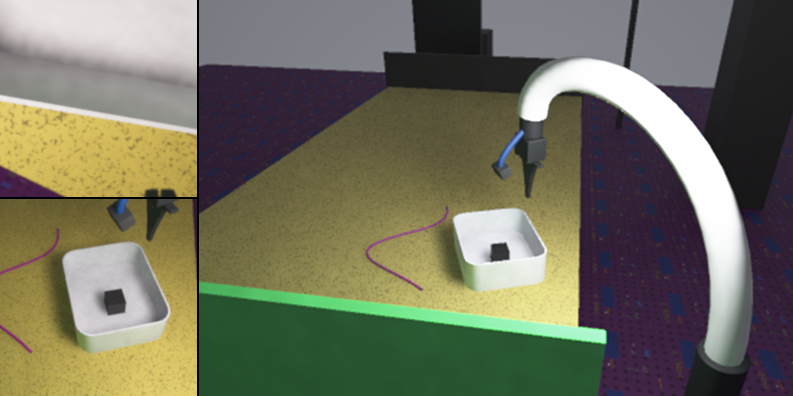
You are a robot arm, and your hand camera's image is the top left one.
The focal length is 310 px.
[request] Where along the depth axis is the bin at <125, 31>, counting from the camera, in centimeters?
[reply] 21.8 cm
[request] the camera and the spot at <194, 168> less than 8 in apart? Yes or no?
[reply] No
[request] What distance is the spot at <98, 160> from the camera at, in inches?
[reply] 10.5 in
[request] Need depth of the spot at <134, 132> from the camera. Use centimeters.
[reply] 25.4 cm
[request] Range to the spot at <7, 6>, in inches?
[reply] 8.5 in
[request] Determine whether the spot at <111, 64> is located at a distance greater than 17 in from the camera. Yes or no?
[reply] No
